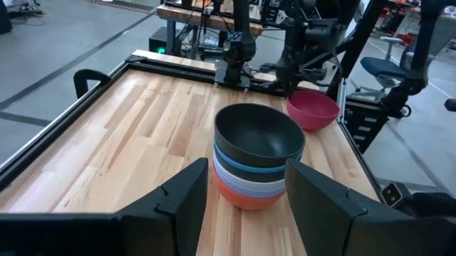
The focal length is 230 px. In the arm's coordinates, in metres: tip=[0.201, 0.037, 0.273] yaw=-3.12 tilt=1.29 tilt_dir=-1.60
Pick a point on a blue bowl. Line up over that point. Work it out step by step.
Blue bowl: at (246, 168)
Going straight down, the gripper lands: below the picture
Offset right in the picture ≈ 0.040 m
Offset up in the picture ≈ 0.161 m
Picture right, in the arm's axes = (cos(yaw), sin(yaw)) = (cos(-3.12), sin(-3.12)) = (-1.000, -0.022)
Picture up, in the arm's axes = (-sin(yaw), cos(yaw)) = (0.022, -1.000)
Move = offset right × picture right + offset up × picture up = 0.040 × (-1.000, -0.022) + 0.161 × (0.022, -1.000) = (-0.036, -0.162) m
New position = tip + move = (0.201, 0.037) + (-0.036, -0.162) = (0.165, -0.125) m
Distance to move = √((-0.036)² + (-0.162)²) = 0.166 m
Already lined up (within 0.02 m)? 0.166 ≥ 0.02, so no
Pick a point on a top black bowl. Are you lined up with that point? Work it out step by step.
Top black bowl: at (260, 139)
Going straight down, the gripper lands: below the picture
Offset right in the picture ≈ 0.081 m
Offset up in the picture ≈ 0.272 m
Picture right, in the arm's axes = (cos(yaw), sin(yaw)) = (cos(-3.12), sin(-3.12)) = (-1.000, -0.022)
Picture up, in the arm's axes = (-sin(yaw), cos(yaw)) = (0.022, -1.000)
Move = offset right × picture right + offset up × picture up = 0.081 × (-1.000, -0.022) + 0.272 × (0.022, -1.000) = (-0.075, -0.274) m
New position = tip + move = (0.201, 0.037) + (-0.075, -0.274) = (0.126, -0.237) m
Distance to move = √((-0.075)² + (-0.274)²) = 0.284 m
Lined up (within 0.02 m)? 0.284 ≥ 0.02, so no
